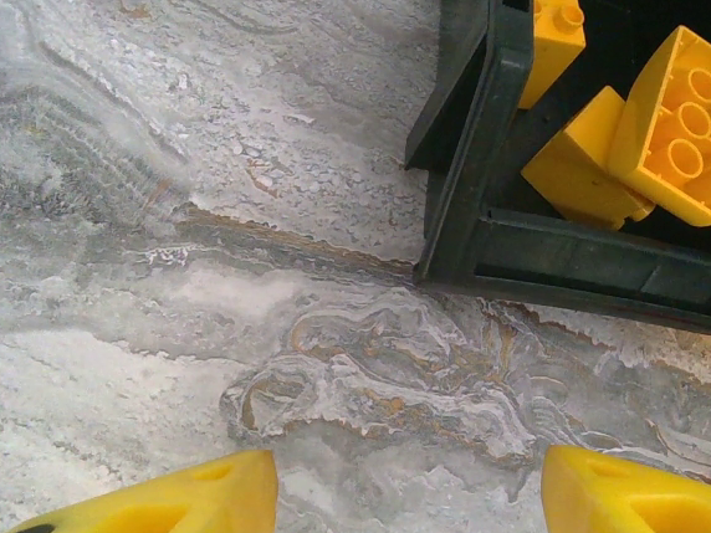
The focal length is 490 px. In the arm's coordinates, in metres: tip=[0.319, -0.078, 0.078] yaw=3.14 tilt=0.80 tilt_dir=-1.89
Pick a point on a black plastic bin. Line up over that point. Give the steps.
Black plastic bin: at (497, 244)
Spot straight below the gripper: (344, 464)
Gap right in the picture ≈ 0.034 m
Gap up in the picture ≈ 0.061 m
Picture right, in the arm's axes = (cos(yaw), sin(yaw)) = (cos(3.14), sin(3.14)) = (-1.000, 0.002)
Picture up, in the arm's axes = (-sin(yaw), cos(yaw)) = (-0.002, -1.000)
Move = gap right * picture right + gap up * picture up = 0.034 * (-1.000, 0.002) + 0.061 * (-0.002, -1.000) = (-0.034, -0.061) m
Goal = tip + move = (0.319, -0.078) + (-0.034, -0.061) = (0.285, -0.139) m
Length of the move = sqrt((-0.034)^2 + (-0.061)^2) = 0.070 m
Already lined up (within 0.02 m)? 0.070 >= 0.02, so no
